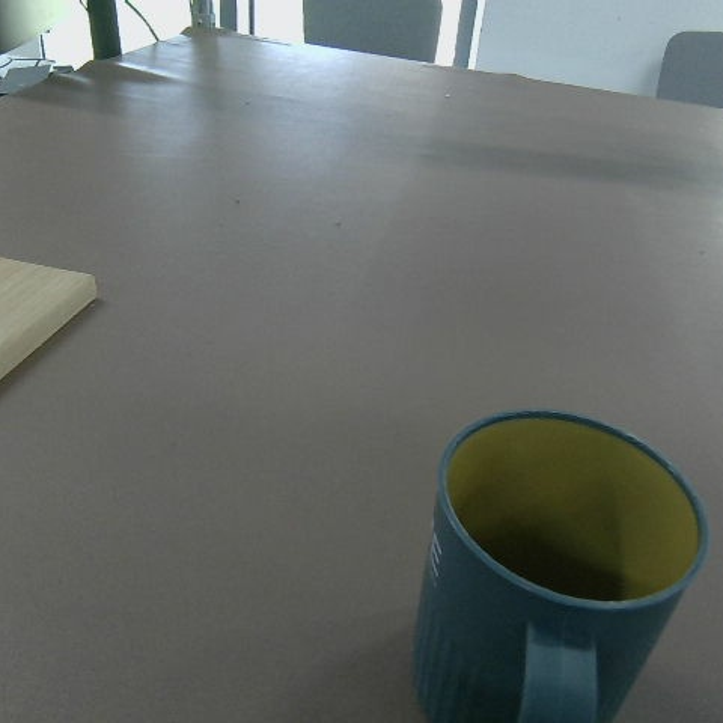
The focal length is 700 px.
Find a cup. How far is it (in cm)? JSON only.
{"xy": [570, 533], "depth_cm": 25.8}
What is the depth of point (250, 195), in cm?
63.6
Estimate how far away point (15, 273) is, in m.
0.436
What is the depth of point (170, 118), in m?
0.806
